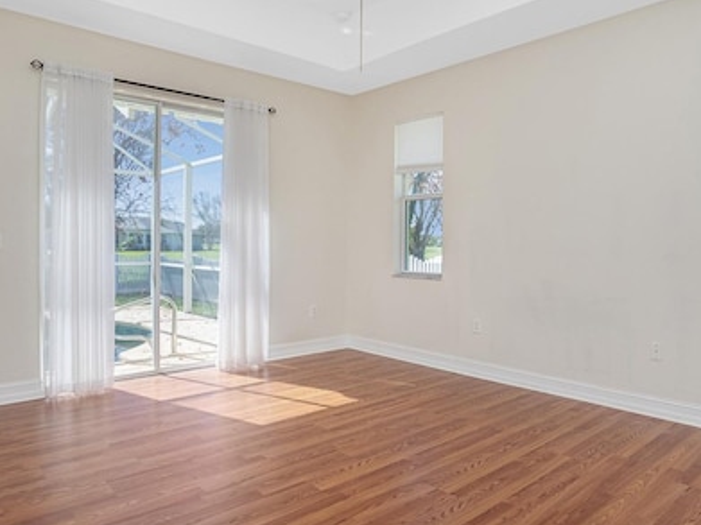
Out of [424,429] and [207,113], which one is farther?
[207,113]

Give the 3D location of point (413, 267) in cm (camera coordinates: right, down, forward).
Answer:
(69, 5, 571)

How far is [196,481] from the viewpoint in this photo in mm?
2800

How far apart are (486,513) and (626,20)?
3563 mm

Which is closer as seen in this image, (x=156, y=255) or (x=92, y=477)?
(x=92, y=477)

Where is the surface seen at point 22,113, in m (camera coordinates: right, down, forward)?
(-2.46, -1.13, 4.17)

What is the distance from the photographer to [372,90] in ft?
19.7

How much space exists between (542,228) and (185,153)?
333cm

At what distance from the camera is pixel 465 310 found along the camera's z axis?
5025 millimetres

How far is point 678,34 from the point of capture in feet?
11.6

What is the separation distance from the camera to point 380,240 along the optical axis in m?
5.91

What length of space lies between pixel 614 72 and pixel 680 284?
5.42 ft

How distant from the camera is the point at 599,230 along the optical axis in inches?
157

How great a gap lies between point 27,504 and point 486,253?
12.2 feet

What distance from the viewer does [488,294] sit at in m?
4.81

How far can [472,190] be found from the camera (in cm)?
492

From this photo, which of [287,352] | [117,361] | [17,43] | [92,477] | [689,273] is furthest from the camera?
[287,352]

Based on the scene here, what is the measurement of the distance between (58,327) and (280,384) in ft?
5.82

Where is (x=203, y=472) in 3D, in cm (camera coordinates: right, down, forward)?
(-77, 111, 291)

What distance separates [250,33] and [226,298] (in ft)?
7.97

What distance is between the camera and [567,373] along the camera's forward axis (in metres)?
4.21

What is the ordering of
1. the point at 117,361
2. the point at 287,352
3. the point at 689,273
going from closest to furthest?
1. the point at 689,273
2. the point at 117,361
3. the point at 287,352
